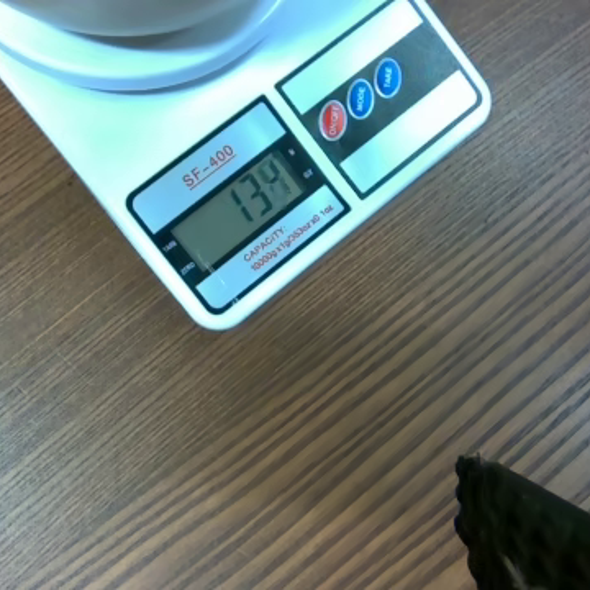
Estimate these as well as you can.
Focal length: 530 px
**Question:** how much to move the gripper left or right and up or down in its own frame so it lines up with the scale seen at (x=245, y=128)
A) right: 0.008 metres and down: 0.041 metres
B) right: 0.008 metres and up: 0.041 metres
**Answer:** B

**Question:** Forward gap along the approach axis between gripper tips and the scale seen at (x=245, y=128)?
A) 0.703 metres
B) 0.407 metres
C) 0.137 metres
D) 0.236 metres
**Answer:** C

